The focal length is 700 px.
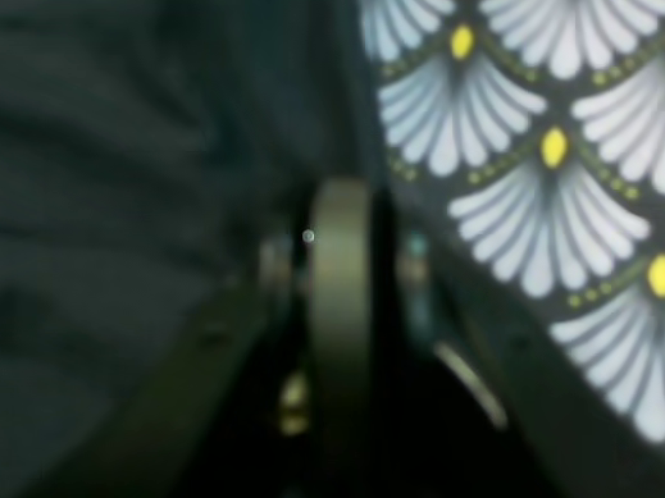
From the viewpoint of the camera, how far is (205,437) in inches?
2.72

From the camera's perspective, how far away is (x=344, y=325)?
94mm

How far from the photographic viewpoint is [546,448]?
0.07 meters

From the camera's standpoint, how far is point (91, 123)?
14.8 centimetres

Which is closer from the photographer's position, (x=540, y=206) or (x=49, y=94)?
(x=540, y=206)

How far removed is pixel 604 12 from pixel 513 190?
1.42 inches

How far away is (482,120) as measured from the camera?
128mm

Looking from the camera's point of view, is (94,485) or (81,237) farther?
(81,237)

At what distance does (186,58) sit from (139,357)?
6.0 cm

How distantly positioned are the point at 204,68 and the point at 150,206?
29 millimetres

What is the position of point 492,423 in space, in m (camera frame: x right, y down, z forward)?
(0.017, 0.019, 0.074)

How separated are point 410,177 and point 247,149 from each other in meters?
0.03

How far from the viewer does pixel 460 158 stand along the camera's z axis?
0.418 ft

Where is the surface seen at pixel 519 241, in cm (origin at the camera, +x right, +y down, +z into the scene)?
(3.2, -0.1, 12.0)

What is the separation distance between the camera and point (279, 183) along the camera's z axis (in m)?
0.13

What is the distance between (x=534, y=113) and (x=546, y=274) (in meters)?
0.03

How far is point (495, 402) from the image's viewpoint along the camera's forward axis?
0.07 metres

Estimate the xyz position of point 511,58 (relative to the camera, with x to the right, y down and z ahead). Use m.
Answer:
(0.033, -0.035, 0.129)

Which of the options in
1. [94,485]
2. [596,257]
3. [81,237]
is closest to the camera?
[94,485]

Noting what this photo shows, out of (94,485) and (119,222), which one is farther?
(119,222)

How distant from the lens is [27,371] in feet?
0.45

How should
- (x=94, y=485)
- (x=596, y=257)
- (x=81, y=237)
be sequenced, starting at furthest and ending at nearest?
(x=81, y=237) > (x=596, y=257) > (x=94, y=485)

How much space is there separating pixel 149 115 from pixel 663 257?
0.10 m
